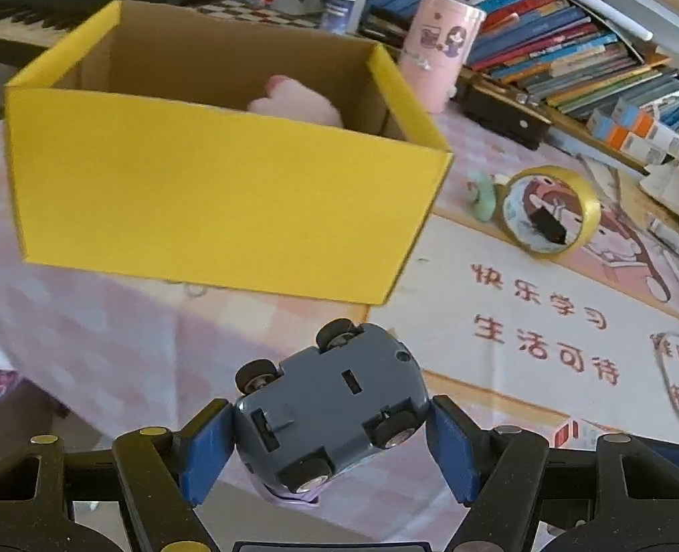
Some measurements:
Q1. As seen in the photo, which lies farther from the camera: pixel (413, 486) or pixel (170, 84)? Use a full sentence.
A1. Checking pixel (413, 486) against pixel (170, 84), the farther from the camera turns out to be pixel (170, 84).

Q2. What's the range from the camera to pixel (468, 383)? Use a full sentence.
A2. Measured from the camera, pixel (468, 383) is 30.7 centimetres away.

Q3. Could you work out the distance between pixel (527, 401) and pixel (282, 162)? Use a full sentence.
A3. From pixel (527, 401) to pixel (282, 162) it is 21.7 centimetres.

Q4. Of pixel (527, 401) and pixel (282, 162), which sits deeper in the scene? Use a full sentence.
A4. Comparing pixel (282, 162) and pixel (527, 401), the more distant object is pixel (527, 401).

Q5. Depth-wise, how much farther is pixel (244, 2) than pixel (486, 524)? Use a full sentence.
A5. Taking pixel (486, 524) as the reference, pixel (244, 2) is farther away by 66.0 centimetres.

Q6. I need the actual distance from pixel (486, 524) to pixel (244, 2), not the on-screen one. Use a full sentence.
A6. Between pixel (486, 524) and pixel (244, 2), the distance is 84.1 centimetres.

